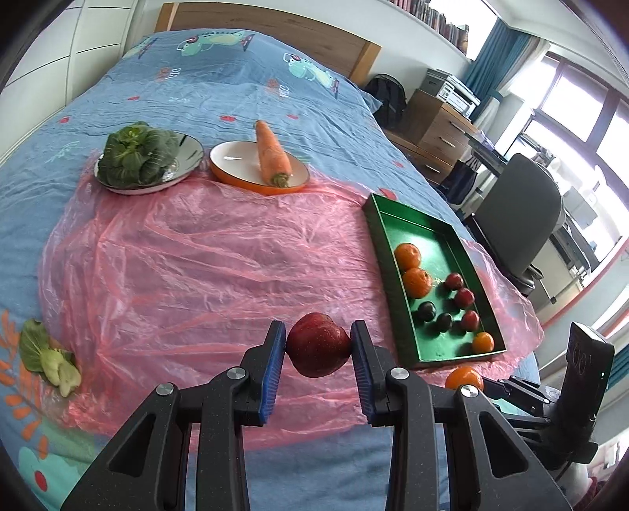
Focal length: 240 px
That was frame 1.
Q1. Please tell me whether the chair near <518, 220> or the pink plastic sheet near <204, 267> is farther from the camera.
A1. chair

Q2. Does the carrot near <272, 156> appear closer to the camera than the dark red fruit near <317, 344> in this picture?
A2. nope

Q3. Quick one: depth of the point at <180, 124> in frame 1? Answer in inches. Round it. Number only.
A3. 16

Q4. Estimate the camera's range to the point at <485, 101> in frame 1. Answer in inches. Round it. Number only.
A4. 51

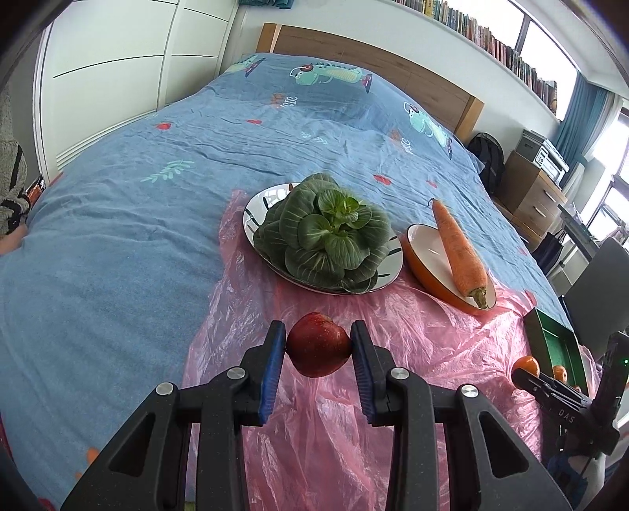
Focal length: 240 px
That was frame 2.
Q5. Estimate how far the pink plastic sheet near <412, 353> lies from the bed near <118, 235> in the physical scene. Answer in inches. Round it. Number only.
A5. 12

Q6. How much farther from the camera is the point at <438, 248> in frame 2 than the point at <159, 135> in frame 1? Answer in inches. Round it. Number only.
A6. 4

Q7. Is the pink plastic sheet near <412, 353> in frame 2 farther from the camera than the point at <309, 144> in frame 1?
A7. nope

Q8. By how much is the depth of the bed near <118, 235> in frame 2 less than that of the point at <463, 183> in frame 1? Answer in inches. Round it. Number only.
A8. 50

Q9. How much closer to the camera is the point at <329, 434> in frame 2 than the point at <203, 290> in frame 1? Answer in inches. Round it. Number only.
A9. 3

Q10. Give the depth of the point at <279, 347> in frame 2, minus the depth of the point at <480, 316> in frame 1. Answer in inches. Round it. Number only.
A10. -10

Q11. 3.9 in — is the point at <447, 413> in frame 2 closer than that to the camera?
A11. yep

